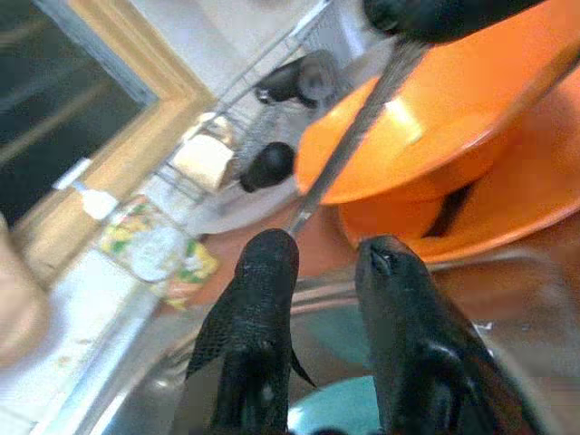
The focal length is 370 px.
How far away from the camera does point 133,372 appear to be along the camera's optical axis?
37.3cm

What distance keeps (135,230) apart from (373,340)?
0.36 metres

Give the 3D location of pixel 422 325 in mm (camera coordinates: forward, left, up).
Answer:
(65, -23, -19)

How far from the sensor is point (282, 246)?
9.3cm

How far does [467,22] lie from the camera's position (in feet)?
0.26

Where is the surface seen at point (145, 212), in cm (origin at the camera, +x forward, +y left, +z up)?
(39.5, 16.0, 0.8)

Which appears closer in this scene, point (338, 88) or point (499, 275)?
point (499, 275)

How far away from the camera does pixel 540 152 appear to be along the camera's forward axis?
21.5 cm

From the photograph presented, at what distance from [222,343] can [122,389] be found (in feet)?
1.22

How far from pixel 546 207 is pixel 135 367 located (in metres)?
0.39

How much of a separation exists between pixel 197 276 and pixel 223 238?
0.08 m

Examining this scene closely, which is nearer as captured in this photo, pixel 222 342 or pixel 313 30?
pixel 222 342

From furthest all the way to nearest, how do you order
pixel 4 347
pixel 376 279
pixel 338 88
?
pixel 338 88 → pixel 4 347 → pixel 376 279

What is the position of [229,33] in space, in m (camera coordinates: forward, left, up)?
(0.750, 0.132, 0.385)

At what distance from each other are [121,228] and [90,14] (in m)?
0.42

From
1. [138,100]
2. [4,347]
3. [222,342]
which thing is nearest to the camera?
[222,342]

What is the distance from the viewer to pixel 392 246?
0.301 ft

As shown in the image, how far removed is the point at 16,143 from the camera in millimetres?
508

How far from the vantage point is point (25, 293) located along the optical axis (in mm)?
396

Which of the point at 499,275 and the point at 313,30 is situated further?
the point at 313,30

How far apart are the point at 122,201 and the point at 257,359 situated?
388mm

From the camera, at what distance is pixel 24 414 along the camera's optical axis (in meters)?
0.38

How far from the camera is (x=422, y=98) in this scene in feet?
1.00
